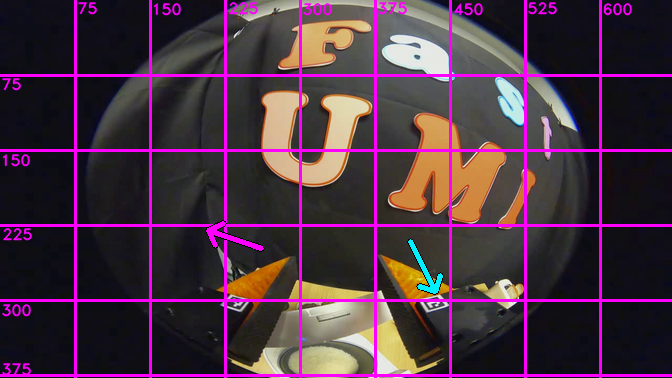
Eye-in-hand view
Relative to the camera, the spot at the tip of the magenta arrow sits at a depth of 61.2 cm.
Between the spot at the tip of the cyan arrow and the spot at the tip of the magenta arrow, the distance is 87.4 cm.
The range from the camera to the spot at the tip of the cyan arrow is 7.6 cm.
